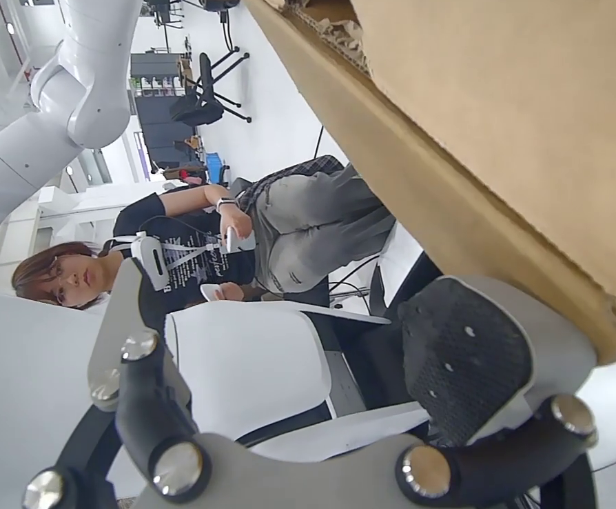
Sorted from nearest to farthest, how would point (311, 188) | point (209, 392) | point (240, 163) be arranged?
point (209, 392)
point (311, 188)
point (240, 163)

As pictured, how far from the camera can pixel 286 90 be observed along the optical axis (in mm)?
2223

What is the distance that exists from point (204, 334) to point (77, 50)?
0.384 meters

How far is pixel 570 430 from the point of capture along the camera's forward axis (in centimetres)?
6.5

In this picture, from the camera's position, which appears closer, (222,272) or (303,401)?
(303,401)

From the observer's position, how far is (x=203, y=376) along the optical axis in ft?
1.240

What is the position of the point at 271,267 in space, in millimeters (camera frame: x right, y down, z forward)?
(-122, 42, 1048)

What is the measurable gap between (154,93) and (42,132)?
4744mm

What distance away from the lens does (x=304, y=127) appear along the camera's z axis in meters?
2.079

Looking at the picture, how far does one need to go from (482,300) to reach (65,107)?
0.563 meters

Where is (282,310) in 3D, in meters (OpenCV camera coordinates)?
(-0.040, 0.083, 0.487)

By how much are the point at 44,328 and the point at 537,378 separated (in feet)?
1.469

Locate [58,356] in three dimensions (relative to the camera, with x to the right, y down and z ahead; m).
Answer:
(-0.265, 0.108, 0.345)

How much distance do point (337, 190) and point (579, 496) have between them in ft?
2.593

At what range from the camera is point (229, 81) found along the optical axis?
137.63 inches

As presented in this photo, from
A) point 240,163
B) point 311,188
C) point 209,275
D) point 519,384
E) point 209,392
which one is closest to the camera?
point 519,384

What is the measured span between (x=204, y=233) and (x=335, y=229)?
0.420 meters

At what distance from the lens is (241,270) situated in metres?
1.094

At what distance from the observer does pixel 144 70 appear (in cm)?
429.3

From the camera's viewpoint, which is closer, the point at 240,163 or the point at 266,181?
the point at 266,181

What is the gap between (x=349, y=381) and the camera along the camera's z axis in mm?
685

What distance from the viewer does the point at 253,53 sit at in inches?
107.39

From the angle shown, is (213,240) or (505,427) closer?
(505,427)
